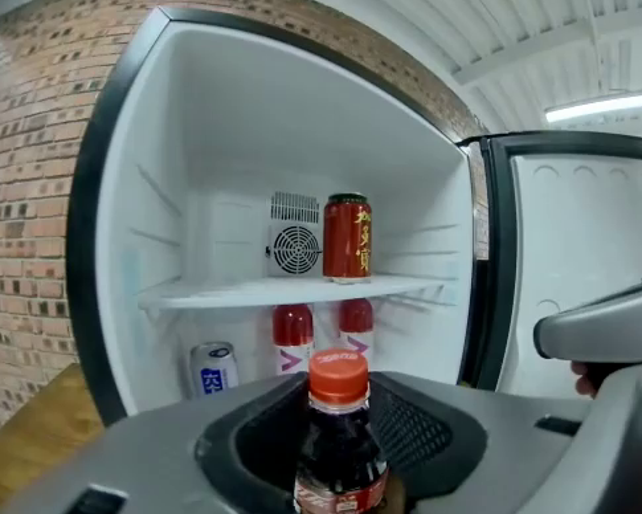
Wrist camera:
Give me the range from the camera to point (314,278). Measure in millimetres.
320 mm
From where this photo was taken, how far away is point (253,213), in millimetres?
312 mm
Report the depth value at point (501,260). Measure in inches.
8.0 in
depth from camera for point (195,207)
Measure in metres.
0.265 m
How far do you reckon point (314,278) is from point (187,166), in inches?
9.6 in
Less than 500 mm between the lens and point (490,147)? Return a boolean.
True
